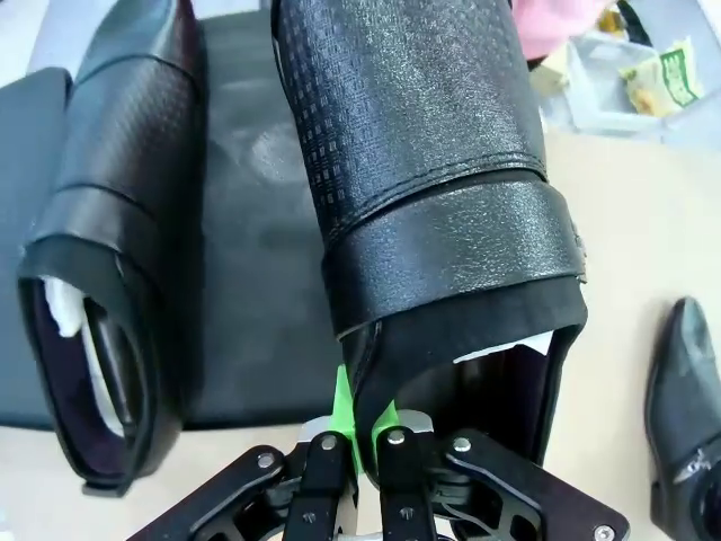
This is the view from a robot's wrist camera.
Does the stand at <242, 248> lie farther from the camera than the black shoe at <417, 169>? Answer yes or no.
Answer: yes
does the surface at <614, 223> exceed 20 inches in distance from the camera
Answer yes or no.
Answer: no
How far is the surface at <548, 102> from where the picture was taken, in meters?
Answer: 1.373 meters
